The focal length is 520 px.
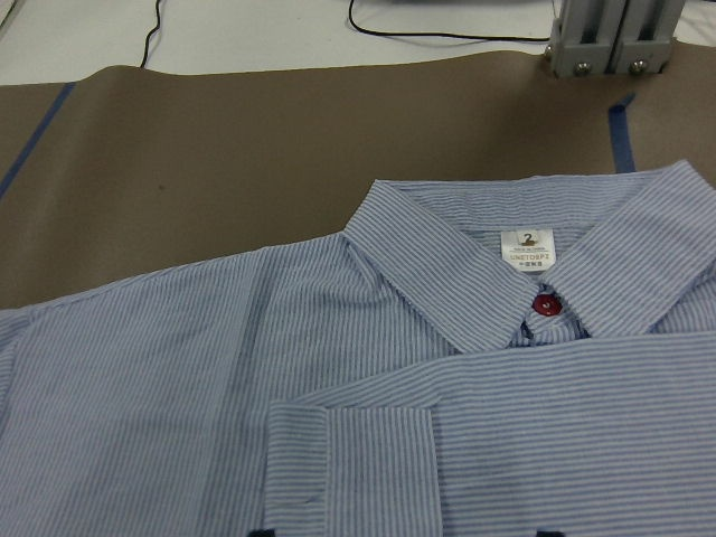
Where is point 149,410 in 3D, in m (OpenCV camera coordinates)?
(-0.098, 0.067, 0.241)

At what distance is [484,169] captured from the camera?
0.990ft

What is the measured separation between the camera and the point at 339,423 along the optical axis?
0.734 ft

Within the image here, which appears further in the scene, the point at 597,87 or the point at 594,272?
the point at 597,87

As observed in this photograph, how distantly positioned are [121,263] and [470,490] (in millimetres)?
225

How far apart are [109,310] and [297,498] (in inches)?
5.74

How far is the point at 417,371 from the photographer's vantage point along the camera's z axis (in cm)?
23.0

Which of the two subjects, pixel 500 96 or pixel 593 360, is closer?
pixel 593 360

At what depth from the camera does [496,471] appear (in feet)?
0.671

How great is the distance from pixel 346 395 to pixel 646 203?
175 mm

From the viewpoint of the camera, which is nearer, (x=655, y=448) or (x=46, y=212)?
(x=655, y=448)

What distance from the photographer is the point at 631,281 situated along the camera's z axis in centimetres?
24.1

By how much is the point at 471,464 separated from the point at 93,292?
0.217 m

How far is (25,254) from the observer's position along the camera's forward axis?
12.39 inches

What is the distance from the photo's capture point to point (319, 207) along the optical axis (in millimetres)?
304

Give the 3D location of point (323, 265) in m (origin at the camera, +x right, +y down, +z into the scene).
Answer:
(-0.019, -0.001, 0.277)

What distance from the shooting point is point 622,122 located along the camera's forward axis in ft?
1.003
